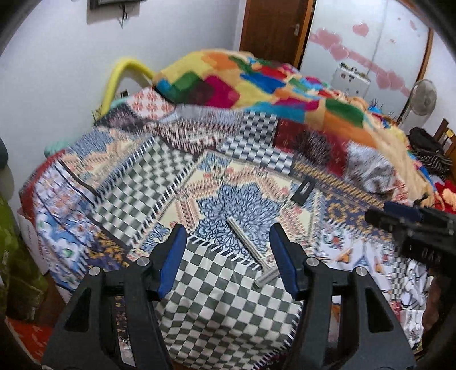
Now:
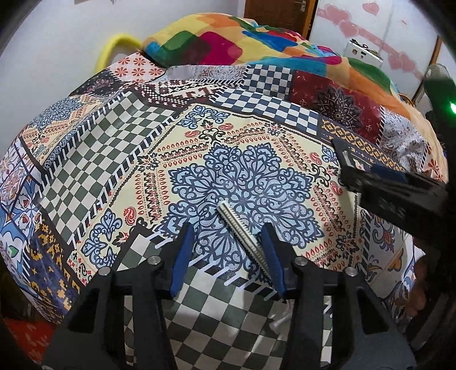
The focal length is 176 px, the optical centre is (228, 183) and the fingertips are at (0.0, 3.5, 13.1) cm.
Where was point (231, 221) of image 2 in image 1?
[235, 228]
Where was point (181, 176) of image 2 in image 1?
[204, 204]
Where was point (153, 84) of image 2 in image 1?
[173, 129]
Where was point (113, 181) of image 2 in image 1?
[159, 205]
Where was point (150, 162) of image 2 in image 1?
[183, 194]
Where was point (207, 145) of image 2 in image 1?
[218, 184]
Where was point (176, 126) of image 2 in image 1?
[197, 169]
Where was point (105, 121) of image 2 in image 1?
[143, 161]
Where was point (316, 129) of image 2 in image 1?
[289, 170]
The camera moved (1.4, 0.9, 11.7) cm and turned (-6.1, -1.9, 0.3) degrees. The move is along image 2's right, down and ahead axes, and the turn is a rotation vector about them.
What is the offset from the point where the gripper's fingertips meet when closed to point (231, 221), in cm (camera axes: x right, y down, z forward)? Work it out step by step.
Match in image 1: (235, 228)
Lens distortion: small
Without the rotation = (235, 228) rotated by (6.1, 1.9, -0.3) degrees = (241, 209)
Parallax in y = 209 - 221 = -12 px
Pixels from centre = 209 - 183 = 26 px
Depth = (focal length * move down - pixels from centre * move ahead) / parallax = (176 * 0.9 - 26 * 11.7) / (-12) = (158.4 - 304.2) / (-12) = -145.8 / (-12) = 12.2 cm
Right of the camera = (x - centre x) * depth / focal length = (231 - 228) * 12.2 / 176 = 0.2 cm
Down from the camera = (y - centre y) * depth / focal length = (221 - 183) * 12.2 / 176 = 2.6 cm
From the fingertips = (right, down, depth) - fingertips = (0.2, 2.6, 12.2) - (0.0, 3.5, 13.1) = (0.2, -0.9, -0.9) cm
Between the fingers? yes
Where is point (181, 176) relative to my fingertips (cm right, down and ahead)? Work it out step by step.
Match in image 1: (204, 204)
Lens distortion: small
Without the rotation = (204, 204) rotated by (6.1, 1.9, -0.3) degrees = (210, 185)
Parallax in x = 210 - 181 = 29 px
Pixels from centre = 210 - 228 = -18 px
Depth = (focal length * move right - pixels from centre * move ahead) / parallax = (176 * 1.4 - (-18) * 11.7) / 29 = (246.4 - (-210.6)) / 29 = 457 / 29 = 15.8 cm
Right of the camera = (x - centre x) * depth / focal length = (181 - 228) * 15.8 / 176 = -4.2 cm
Down from the camera = (y - centre y) * depth / focal length = (176 - 183) * 15.8 / 176 = -0.6 cm
From the fingertips = (right, down, depth) - fingertips = (-4.2, -0.6, 15.8) - (0.0, 3.5, 13.1) = (-4.2, -4.1, 2.7) cm
Between the fingers? no
